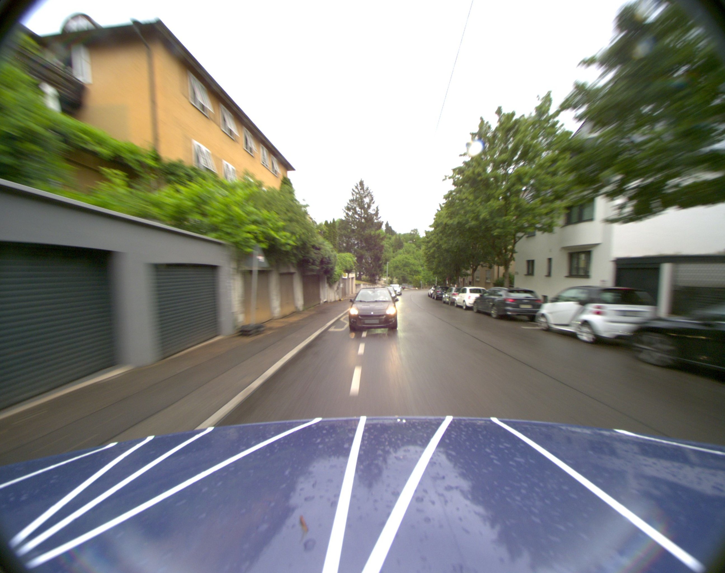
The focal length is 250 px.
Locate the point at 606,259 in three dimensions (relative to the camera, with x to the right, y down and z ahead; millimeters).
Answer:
(12193, -1478, 12782)

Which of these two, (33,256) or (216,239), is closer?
(33,256)

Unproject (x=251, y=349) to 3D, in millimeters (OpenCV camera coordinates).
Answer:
(-2949, 1575, 6705)

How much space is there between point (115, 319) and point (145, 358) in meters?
0.92

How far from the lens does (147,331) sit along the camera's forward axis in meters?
4.81

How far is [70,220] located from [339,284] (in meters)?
20.6

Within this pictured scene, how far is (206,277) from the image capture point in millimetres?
6777

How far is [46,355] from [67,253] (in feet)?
4.67

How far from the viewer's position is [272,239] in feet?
27.1

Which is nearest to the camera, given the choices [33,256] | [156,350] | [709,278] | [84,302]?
[33,256]

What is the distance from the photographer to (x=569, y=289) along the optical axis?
1547 centimetres

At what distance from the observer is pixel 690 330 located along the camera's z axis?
4297 mm

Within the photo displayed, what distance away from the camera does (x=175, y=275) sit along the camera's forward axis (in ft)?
18.5

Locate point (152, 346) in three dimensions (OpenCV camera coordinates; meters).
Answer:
(-4.20, 1.14, 5.06)

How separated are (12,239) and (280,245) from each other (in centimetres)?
629

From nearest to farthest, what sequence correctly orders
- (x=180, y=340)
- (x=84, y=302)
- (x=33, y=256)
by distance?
(x=33, y=256)
(x=84, y=302)
(x=180, y=340)

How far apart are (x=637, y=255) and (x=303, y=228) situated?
16.0 meters

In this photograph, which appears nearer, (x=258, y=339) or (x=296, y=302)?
(x=258, y=339)

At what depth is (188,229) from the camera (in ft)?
24.8

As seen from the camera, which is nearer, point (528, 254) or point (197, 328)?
point (197, 328)

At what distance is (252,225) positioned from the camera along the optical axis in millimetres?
8597

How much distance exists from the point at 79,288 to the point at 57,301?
366 mm

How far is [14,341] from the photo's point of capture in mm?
3185
